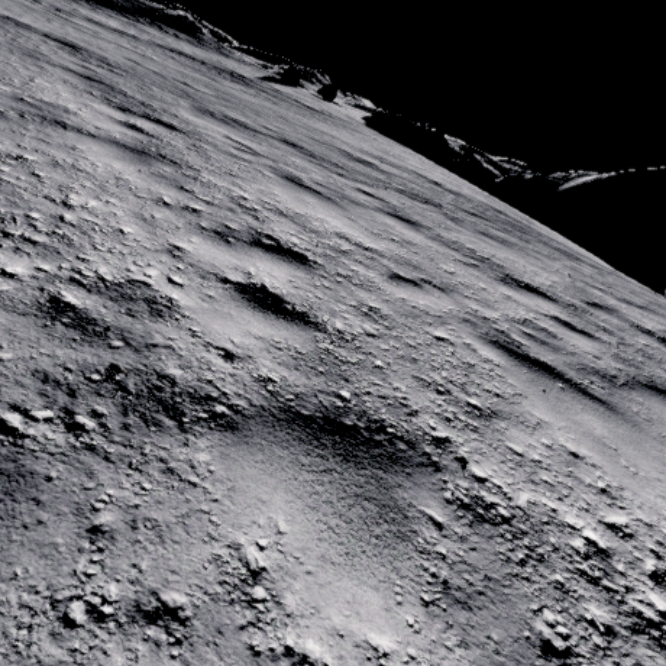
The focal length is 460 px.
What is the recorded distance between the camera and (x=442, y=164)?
31.6 m

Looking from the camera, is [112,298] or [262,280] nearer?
[112,298]

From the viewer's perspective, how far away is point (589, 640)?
68.9 inches

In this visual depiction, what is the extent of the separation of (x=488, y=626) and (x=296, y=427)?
948 mm

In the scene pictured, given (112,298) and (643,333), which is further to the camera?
(643,333)

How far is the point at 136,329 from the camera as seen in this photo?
2119mm

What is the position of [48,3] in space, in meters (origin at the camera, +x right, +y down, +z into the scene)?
(-12.94, -14.99, 19.18)

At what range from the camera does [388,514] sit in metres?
1.83

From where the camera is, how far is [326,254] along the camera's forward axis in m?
4.29

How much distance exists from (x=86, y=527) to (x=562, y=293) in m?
7.21

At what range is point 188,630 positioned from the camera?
1.19m

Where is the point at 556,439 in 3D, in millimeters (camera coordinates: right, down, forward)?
(1344, 633, 2981)

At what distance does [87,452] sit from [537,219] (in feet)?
98.5

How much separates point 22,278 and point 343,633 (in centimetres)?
198

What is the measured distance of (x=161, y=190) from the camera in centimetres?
393

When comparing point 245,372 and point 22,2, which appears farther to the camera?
point 22,2

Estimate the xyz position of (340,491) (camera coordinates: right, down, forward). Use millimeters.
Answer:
(22, 599, 1822)

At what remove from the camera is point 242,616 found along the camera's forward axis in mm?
1279

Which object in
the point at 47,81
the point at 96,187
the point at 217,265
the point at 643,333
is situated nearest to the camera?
the point at 217,265

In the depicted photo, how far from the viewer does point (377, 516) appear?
180cm

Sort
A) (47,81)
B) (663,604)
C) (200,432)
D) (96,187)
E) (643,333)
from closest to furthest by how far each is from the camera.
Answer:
(200,432)
(663,604)
(96,187)
(47,81)
(643,333)

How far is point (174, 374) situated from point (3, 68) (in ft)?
20.2

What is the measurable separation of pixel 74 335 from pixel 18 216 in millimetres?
1186
